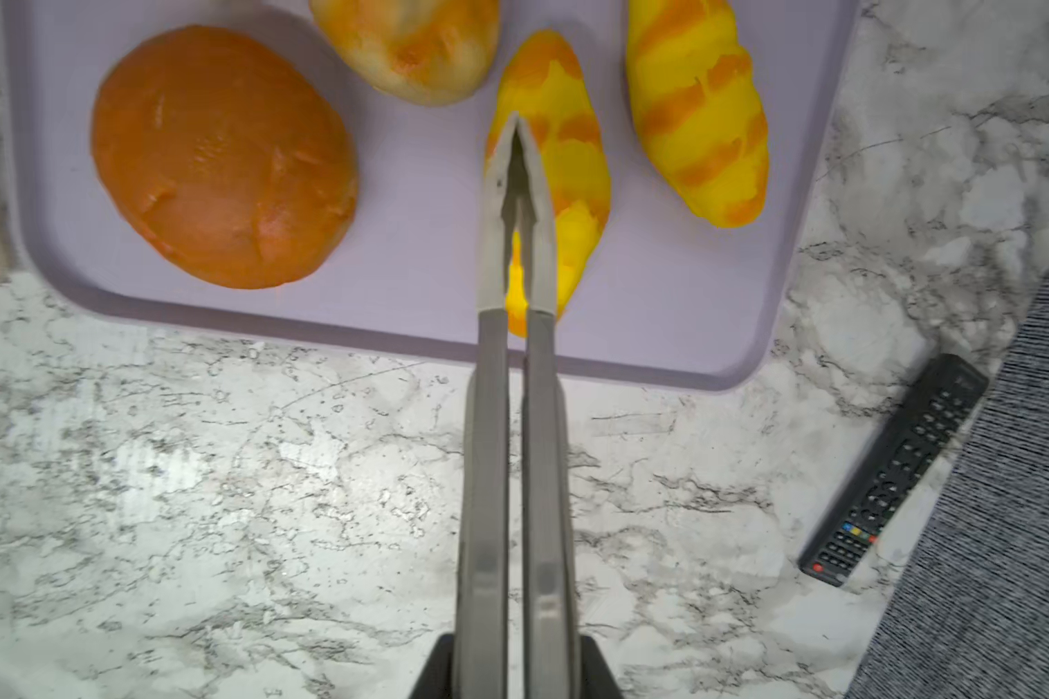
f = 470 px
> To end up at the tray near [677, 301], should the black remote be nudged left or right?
left
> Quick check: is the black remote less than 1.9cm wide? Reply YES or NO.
NO
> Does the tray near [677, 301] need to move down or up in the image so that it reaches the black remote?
down
